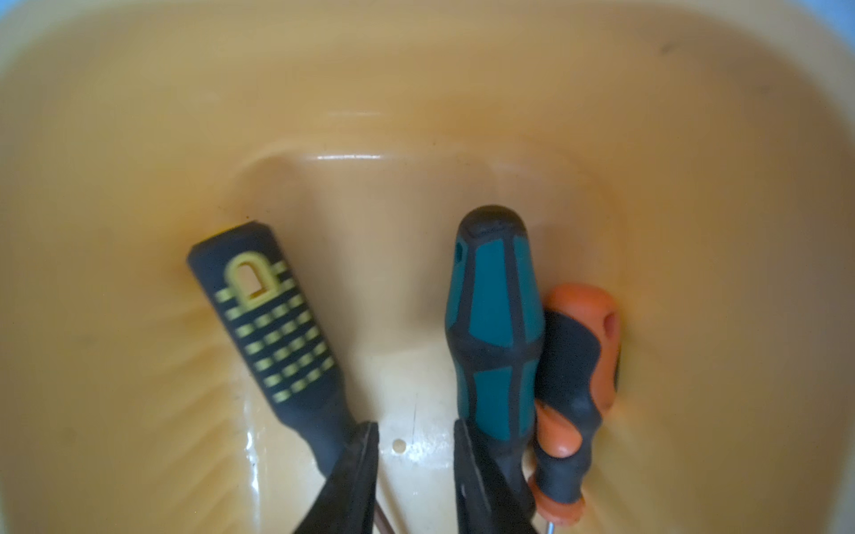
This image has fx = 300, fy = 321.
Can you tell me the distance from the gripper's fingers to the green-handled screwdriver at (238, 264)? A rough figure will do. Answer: 8 centimeters
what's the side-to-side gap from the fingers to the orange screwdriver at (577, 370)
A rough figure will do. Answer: 5 centimeters right
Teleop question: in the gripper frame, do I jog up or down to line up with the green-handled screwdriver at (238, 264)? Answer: up
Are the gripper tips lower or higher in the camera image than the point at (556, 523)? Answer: higher
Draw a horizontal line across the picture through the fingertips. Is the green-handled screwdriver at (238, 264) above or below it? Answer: above
